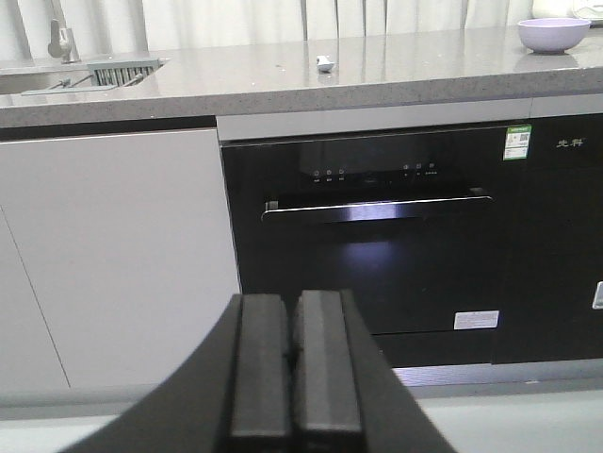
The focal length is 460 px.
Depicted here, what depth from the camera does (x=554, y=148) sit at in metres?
0.898

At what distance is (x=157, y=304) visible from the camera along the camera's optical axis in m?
1.057

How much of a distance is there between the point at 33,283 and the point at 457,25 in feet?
4.370

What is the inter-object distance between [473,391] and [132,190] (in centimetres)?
98.9

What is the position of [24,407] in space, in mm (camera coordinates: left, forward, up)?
(696, 1224, -529)

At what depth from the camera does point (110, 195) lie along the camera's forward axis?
37.01 inches

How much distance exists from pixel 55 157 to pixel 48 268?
26.8cm

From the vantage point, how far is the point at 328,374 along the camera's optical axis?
82 mm

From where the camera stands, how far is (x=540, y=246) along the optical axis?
3.276 ft

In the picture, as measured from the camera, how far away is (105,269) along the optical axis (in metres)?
1.018

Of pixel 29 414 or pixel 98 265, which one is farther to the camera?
pixel 29 414

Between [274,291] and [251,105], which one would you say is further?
[274,291]

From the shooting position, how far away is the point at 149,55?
4.493 ft

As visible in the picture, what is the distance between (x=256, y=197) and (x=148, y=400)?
86.5 cm

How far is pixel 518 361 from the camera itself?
1154mm

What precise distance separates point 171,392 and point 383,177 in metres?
0.875

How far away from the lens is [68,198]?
3.096 feet

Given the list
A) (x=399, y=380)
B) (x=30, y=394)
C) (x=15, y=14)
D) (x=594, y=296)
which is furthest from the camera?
(x=15, y=14)

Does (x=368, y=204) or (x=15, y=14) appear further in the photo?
(x=15, y=14)

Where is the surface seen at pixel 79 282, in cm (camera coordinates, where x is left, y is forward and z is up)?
(46.5, 103.6, -17.1)

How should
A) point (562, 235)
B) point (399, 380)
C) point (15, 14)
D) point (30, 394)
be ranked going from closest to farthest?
1. point (399, 380)
2. point (562, 235)
3. point (30, 394)
4. point (15, 14)

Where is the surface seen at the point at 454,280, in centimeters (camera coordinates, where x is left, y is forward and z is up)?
(-36.6, 103.2, -16.7)

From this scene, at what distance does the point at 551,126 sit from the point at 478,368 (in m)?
0.633
